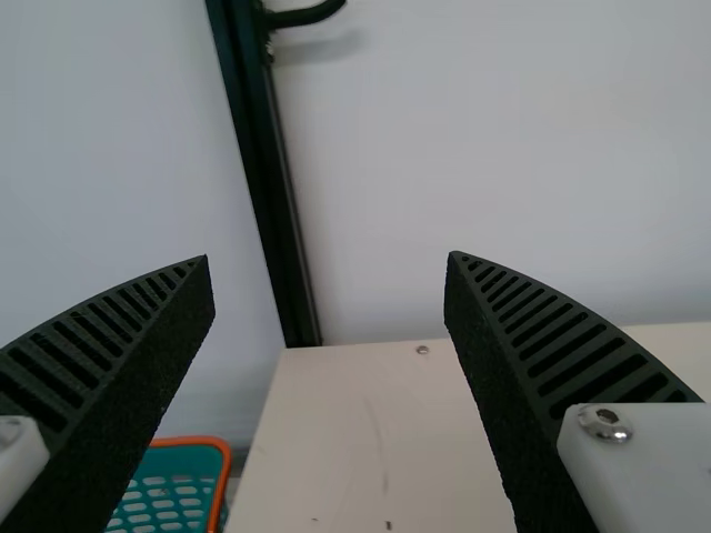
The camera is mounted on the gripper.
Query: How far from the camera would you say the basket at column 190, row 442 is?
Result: 48.0 cm.
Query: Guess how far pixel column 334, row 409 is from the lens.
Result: 44.3 cm.
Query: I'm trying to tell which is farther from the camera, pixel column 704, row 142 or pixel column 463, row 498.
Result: Pixel column 704, row 142.
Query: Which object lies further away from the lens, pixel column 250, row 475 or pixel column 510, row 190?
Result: Pixel column 510, row 190.
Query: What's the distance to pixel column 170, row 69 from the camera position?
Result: 44.7 cm.
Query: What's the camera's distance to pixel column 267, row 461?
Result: 39.5 cm.
